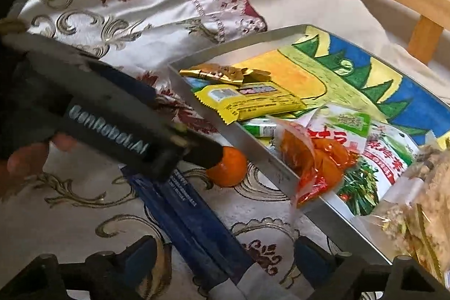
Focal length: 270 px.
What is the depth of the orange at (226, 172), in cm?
21.7
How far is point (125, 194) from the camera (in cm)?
19.9
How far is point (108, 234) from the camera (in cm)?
16.7
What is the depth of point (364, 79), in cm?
31.5
